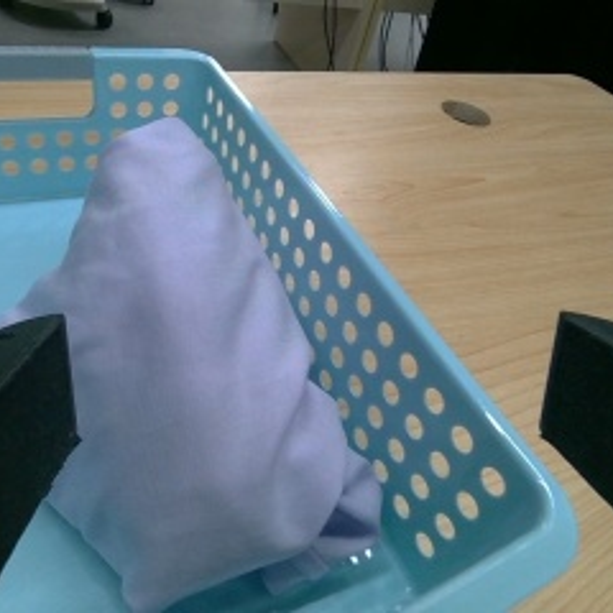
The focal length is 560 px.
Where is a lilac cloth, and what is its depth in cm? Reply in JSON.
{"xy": [215, 484], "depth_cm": 15.2}
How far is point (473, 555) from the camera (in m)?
0.171
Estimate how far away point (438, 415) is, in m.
0.180
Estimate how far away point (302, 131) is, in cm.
44.1
